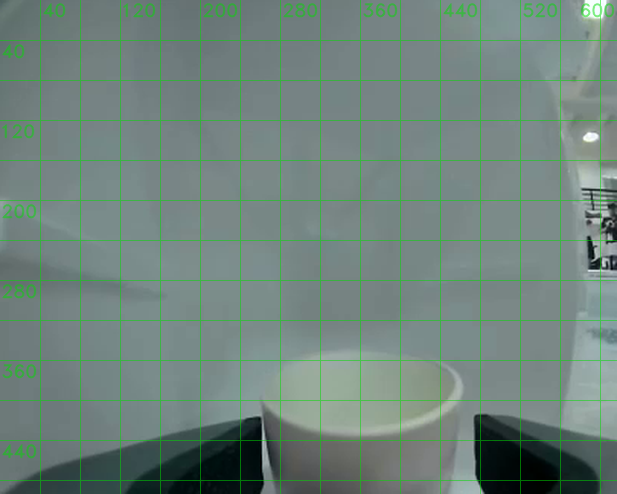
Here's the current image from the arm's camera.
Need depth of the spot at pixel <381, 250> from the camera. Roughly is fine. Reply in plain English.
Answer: From where the picture was taken, the spot at pixel <381, 250> is about 8 inches away.
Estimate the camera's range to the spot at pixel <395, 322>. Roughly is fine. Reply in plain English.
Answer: From the lens, the spot at pixel <395, 322> is about 7 inches away.
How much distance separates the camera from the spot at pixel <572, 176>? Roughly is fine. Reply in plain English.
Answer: From the look of it, the spot at pixel <572, 176> is 4 inches from the camera.
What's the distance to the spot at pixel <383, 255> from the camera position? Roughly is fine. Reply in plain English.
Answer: The camera is separated from the spot at pixel <383, 255> by 8 inches.
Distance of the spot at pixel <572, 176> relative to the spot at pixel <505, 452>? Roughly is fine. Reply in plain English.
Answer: The spot at pixel <572, 176> lies at a distance from the spot at pixel <505, 452> of about 7 inches.
